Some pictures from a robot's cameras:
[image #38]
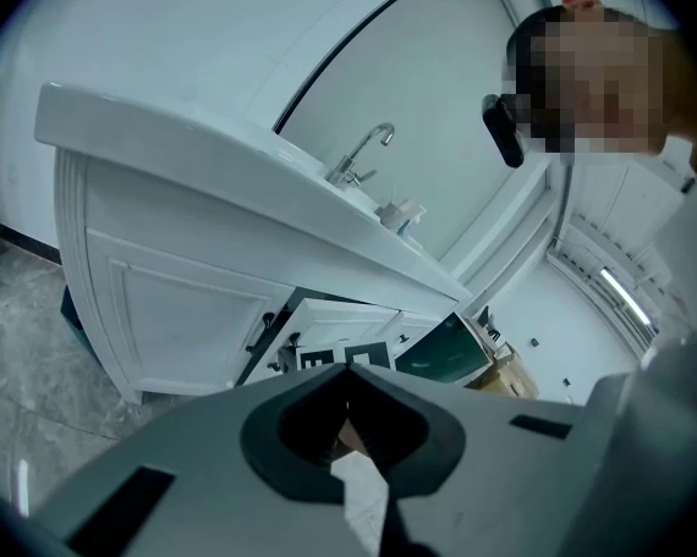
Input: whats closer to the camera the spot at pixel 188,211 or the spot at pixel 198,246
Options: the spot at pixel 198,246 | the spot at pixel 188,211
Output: the spot at pixel 188,211
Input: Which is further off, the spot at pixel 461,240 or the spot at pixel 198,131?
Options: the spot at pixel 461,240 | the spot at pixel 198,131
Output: the spot at pixel 461,240
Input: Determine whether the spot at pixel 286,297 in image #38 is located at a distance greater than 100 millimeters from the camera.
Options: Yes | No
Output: Yes
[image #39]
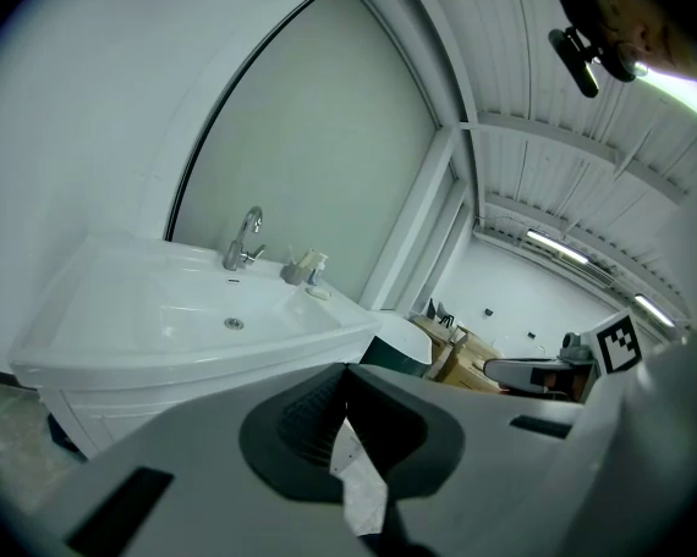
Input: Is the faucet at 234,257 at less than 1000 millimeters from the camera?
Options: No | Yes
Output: Yes
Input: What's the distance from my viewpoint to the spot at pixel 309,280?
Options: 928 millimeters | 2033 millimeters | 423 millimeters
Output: 928 millimeters
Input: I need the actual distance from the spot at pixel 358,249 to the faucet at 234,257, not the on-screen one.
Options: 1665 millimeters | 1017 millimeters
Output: 1017 millimeters
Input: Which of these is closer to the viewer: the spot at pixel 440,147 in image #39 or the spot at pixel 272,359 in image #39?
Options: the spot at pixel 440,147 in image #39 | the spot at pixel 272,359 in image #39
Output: the spot at pixel 272,359 in image #39
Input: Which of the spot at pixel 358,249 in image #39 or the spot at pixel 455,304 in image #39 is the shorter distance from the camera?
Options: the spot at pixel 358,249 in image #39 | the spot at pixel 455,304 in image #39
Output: the spot at pixel 358,249 in image #39
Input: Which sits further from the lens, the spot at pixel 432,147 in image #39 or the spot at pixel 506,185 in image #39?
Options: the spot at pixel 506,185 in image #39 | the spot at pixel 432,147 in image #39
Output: the spot at pixel 506,185 in image #39
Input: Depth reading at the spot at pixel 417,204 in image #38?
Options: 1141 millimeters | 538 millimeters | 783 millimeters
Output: 783 millimeters
